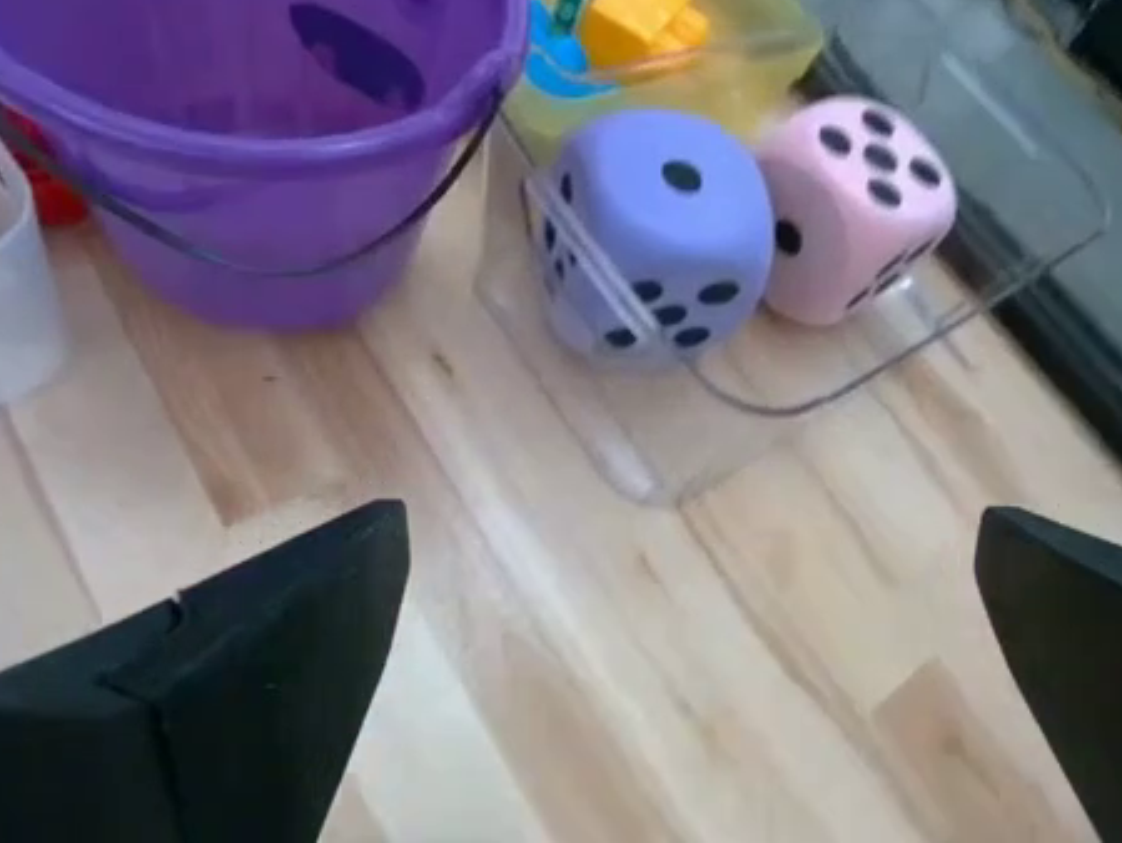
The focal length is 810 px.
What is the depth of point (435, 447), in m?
0.32
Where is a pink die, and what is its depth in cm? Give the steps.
Location: (856, 170)
Endpoints: (776, 127), (891, 281)
Span in the image = sqrt((891 - 776)^2 + (281 - 127)^2) = 192 px
Real span: about 8.9 cm
Distance = focal length * real span / span in the image = 810 * 8.9 / 192 = 37.5 cm
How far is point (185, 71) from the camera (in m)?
0.32
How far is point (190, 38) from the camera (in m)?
0.31
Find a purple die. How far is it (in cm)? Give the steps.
Location: (656, 180)
Endpoints: (537, 235), (766, 235)
Span in the image = 766 - 537 = 229 px
Real span: about 9.0 cm
Distance = focal length * real span / span in the image = 810 * 9.0 / 229 = 31.8 cm
